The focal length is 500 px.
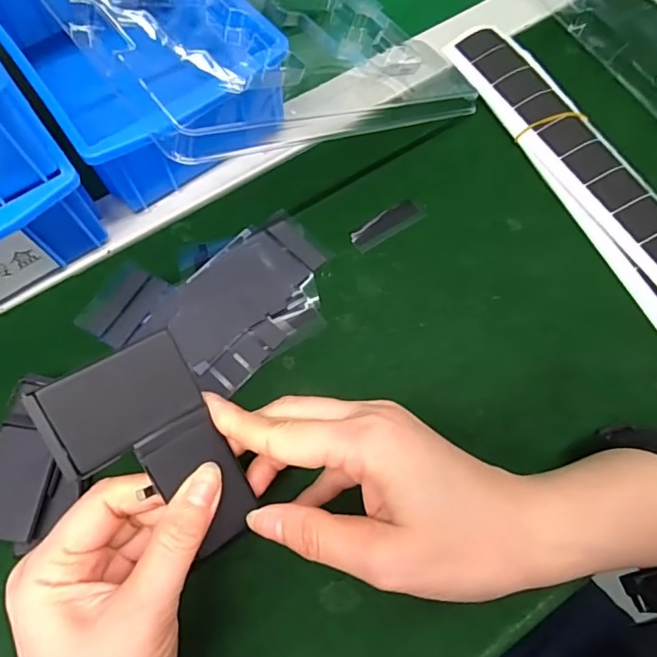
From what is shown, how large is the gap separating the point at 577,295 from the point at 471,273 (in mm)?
63

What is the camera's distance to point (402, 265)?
1.006 feet

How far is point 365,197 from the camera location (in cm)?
33.0

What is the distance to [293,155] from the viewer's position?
33.9 cm

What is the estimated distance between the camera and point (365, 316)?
295 mm

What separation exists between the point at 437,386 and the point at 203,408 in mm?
132

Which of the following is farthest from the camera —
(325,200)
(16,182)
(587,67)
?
(587,67)

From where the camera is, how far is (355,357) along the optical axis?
286 millimetres

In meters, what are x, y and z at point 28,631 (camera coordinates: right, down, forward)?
(-0.109, 0.110, 0.180)

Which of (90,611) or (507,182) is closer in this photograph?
(90,611)

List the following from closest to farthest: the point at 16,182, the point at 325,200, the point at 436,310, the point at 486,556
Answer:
1. the point at 486,556
2. the point at 16,182
3. the point at 436,310
4. the point at 325,200

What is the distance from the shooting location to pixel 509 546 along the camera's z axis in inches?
6.92

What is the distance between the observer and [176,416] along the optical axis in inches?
8.15

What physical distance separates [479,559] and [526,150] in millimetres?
274

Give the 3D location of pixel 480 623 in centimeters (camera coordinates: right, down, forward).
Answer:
(7.1, 13.8, 23.2)

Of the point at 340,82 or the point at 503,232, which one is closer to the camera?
the point at 503,232

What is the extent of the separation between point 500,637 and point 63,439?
0.21 metres

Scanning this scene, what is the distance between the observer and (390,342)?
0.29 metres

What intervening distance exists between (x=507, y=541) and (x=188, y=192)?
0.27 m

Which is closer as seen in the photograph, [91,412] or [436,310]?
[91,412]

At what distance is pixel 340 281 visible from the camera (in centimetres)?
30.4

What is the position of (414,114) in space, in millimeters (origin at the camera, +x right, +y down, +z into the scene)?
(61, -151, 350)

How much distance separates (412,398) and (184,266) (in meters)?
0.16
